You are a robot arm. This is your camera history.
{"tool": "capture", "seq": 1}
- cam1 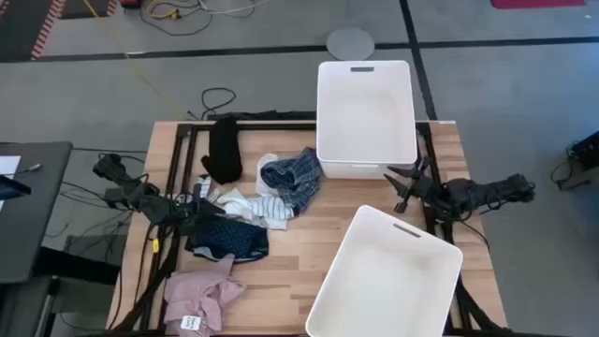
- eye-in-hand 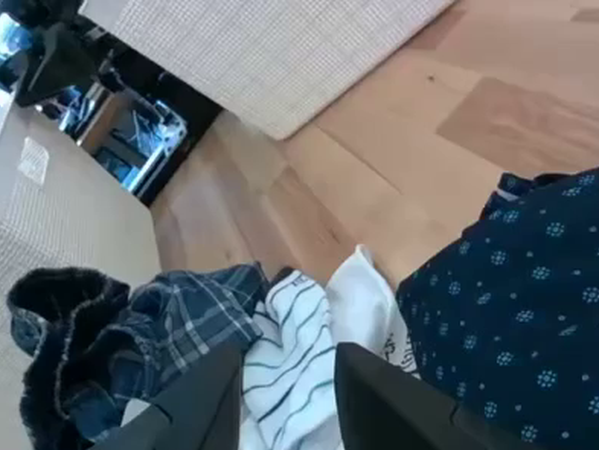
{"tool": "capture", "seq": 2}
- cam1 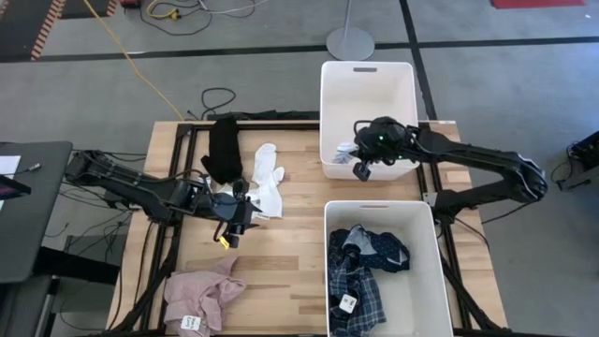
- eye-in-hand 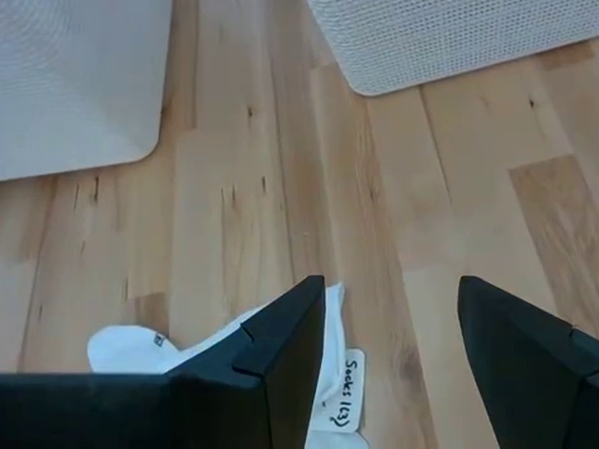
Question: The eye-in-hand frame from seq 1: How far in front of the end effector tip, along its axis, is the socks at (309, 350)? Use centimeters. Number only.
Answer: 17.4

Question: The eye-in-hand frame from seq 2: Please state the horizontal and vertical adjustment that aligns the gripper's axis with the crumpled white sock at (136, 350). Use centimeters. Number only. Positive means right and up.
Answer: (-16.7, -12.8)

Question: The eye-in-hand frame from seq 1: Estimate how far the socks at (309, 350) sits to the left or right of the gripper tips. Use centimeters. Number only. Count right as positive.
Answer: 2.9

